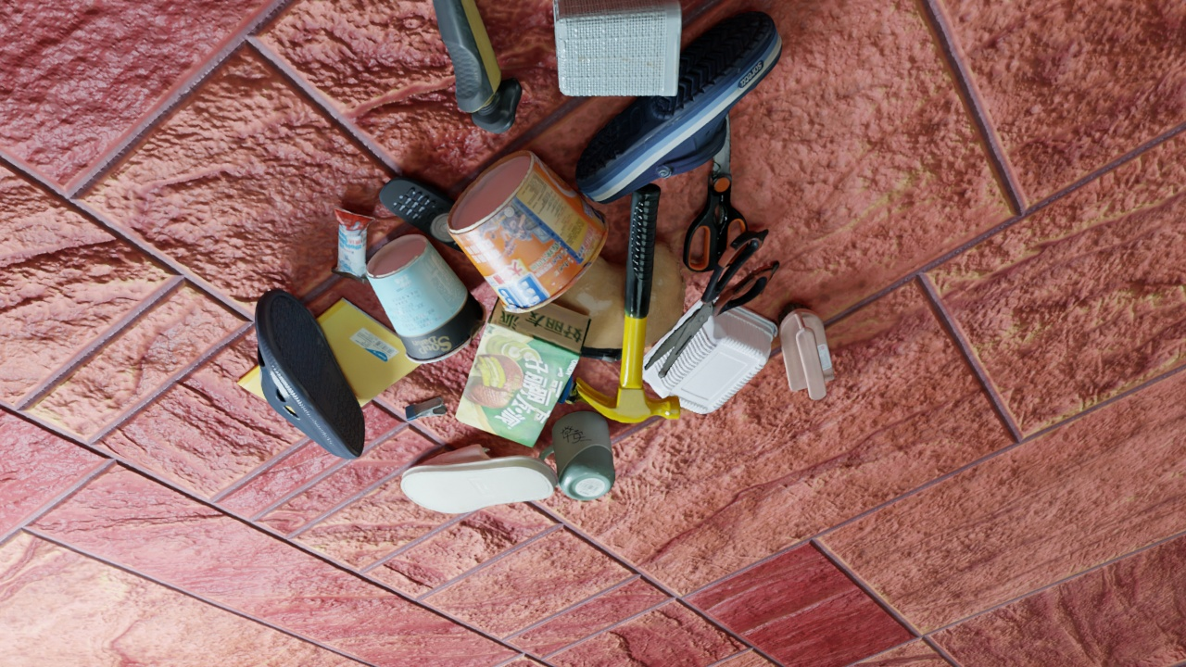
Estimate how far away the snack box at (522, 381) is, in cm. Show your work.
Edge pixels: (553, 303), (504, 438)
True span ≈ 17.9 cm
Span in pixels = √((553 - 504)² + (438 - 303)²) = 144 px
Focal length ≈ 850 px
Depth = focal length × true span / span in pixels = 850 × 17.9 / 144 = 105.7 cm
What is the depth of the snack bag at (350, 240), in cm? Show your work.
Edge pixels: (354, 212), (348, 277)
True span ≈ 7.3 cm
Span in pixels = √((354 - 348)² + (277 - 212)²) = 65 px
Depth = focal length × true span / span in pixels = 850 × 7.3 / 65 = 95.5 cm
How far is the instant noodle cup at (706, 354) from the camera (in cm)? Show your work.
Edge pixels: (747, 308), (659, 396)
True span ≈ 16.7 cm
Span in pixels = √((747 - 659)² + (396 - 308)²) = 124 px
Depth = focal length × true span / span in pixels = 850 × 16.7 / 124 = 114.5 cm
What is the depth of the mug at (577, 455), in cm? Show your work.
Edge pixels: (580, 410), (580, 500)
True span ≈ 12.9 cm
Span in pixels = 500 - 410 = 90 px
Depth = focal length × true span / span in pixels = 850 × 12.9 / 90 = 121.8 cm
